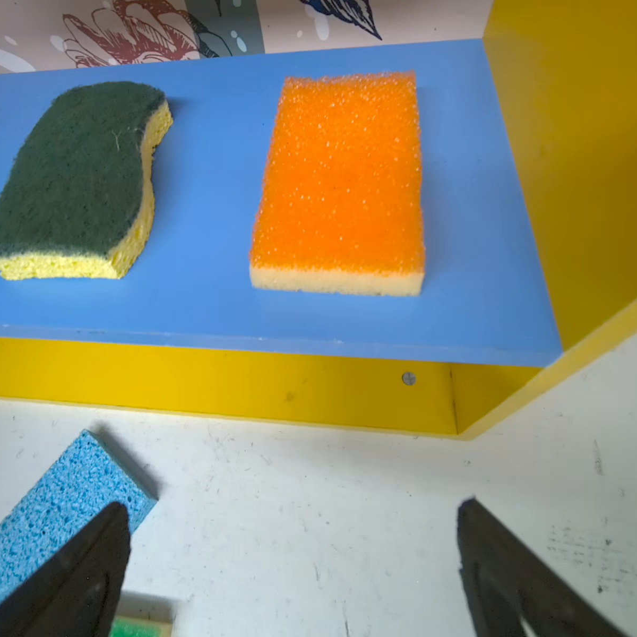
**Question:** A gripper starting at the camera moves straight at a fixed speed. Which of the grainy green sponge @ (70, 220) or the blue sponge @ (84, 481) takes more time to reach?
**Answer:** the blue sponge

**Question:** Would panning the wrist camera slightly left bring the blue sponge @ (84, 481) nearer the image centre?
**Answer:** yes

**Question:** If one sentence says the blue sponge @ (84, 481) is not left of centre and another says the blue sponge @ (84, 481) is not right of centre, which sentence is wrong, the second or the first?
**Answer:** the first

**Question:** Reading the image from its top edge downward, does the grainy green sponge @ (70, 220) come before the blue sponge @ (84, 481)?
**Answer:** yes

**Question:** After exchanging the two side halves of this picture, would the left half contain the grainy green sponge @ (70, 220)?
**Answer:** no

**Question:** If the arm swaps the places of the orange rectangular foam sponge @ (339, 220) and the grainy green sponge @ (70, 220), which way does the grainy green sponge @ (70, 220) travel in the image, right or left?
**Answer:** right

